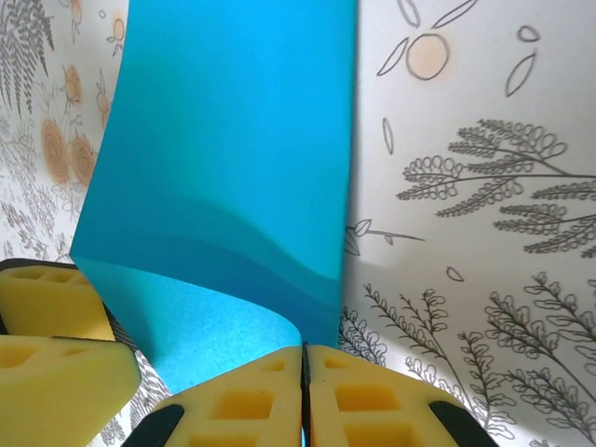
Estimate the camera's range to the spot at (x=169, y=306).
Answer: 0.12 m
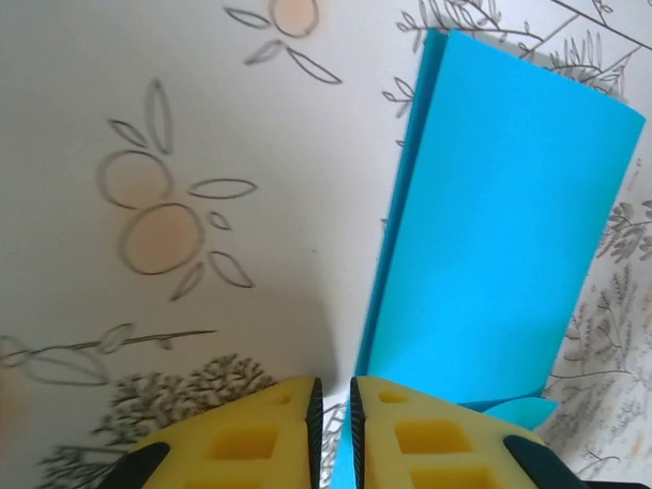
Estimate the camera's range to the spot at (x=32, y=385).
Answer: 0.06 m
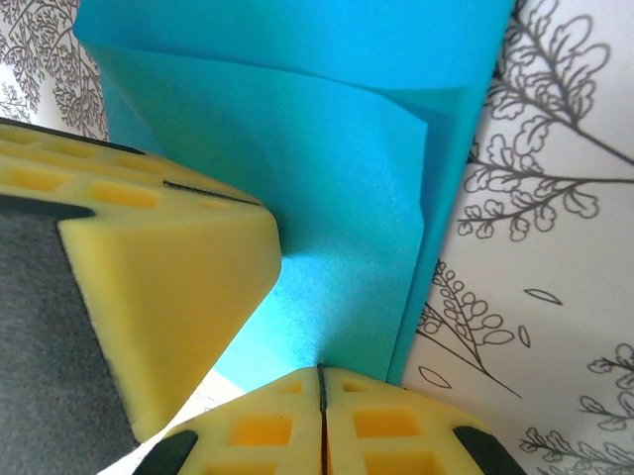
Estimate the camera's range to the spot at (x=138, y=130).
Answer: 0.10 m
